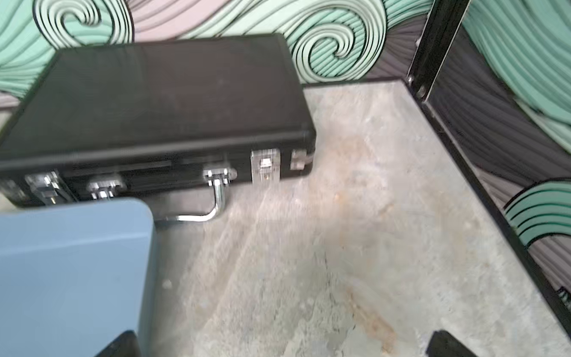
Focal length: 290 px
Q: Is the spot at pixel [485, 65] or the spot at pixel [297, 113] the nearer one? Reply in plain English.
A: Comparing the spot at pixel [485, 65] and the spot at pixel [297, 113], the smaller distance from the camera belongs to the spot at pixel [297, 113].
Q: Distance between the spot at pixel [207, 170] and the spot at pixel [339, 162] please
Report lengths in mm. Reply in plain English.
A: The spot at pixel [339, 162] lies at a distance from the spot at pixel [207, 170] of about 156 mm.
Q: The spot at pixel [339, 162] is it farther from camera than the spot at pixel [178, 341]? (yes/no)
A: Yes.
